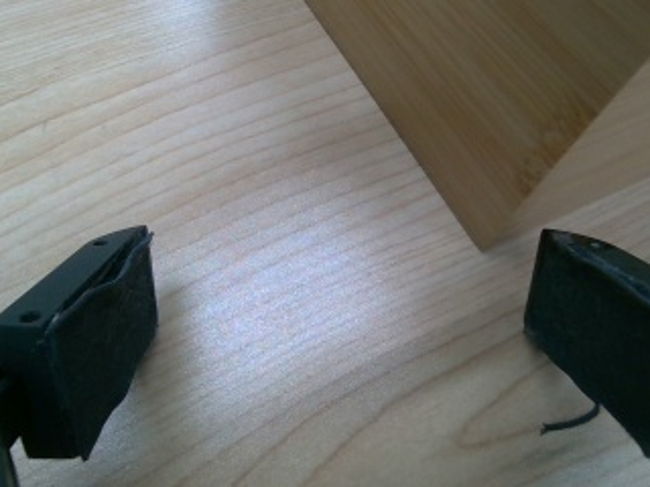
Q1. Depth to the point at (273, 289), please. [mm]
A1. about 104 millimetres

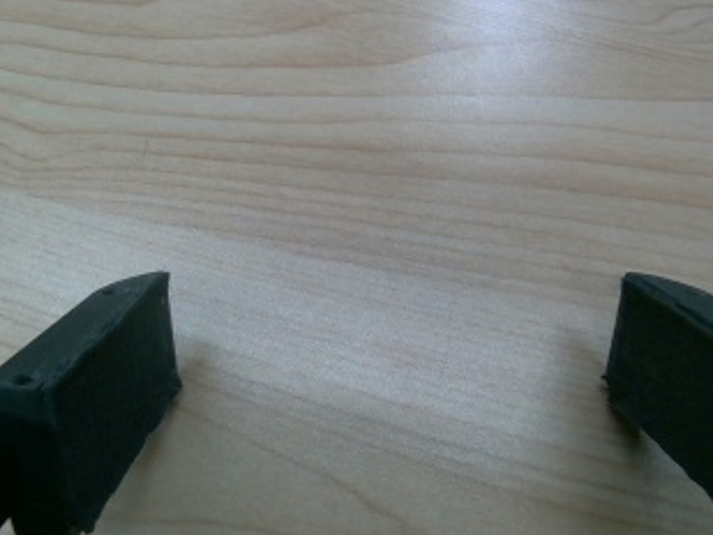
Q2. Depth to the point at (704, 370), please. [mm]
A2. about 67 millimetres

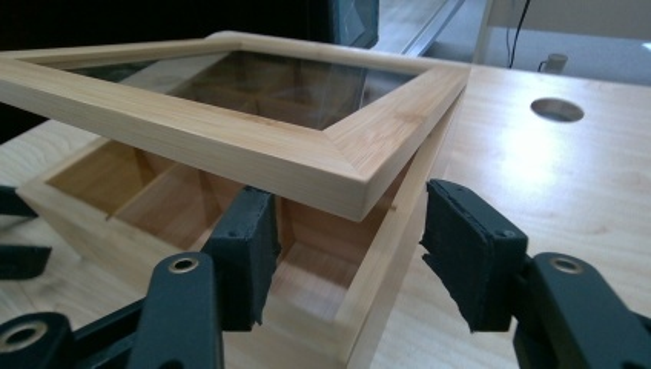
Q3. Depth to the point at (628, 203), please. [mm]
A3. about 257 millimetres

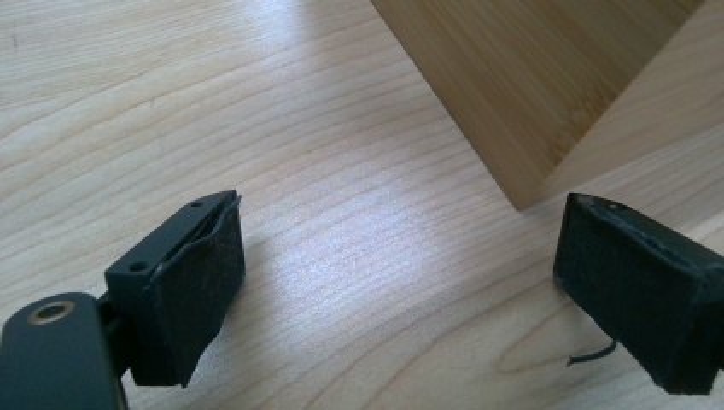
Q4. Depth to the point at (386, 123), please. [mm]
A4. about 123 millimetres

